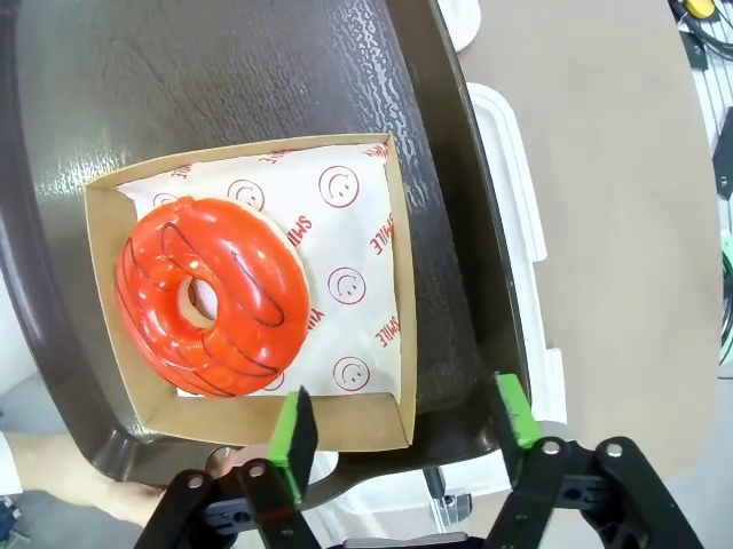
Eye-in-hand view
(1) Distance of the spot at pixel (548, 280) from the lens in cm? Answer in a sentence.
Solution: The spot at pixel (548, 280) is at a depth of 40.6 centimeters.
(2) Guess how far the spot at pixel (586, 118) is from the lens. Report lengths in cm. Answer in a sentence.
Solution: The camera is separated from the spot at pixel (586, 118) by 35.8 centimeters.
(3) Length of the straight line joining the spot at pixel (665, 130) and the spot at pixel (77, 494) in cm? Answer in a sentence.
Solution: Taking depth into account, the spot at pixel (665, 130) and the spot at pixel (77, 494) are 70.5 centimeters apart.
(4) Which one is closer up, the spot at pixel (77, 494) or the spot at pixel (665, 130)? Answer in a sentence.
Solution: Looking at the spot at pixel (77, 494) and the spot at pixel (665, 130), the camera sits closer to the spot at pixel (77, 494).
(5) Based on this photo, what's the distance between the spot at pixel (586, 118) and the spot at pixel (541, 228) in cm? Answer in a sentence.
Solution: The direct distance between the spot at pixel (586, 118) and the spot at pixel (541, 228) works out to 13.0 centimeters.
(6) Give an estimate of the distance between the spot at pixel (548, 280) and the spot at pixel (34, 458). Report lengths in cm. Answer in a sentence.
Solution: The straight-line distance between the spot at pixel (548, 280) and the spot at pixel (34, 458) is 57.6 centimeters.
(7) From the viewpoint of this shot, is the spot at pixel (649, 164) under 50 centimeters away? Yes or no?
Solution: Yes.
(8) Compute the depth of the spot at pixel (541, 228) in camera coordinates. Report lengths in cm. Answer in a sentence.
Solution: Measured from the camera, the spot at pixel (541, 228) is 36.8 centimeters away.
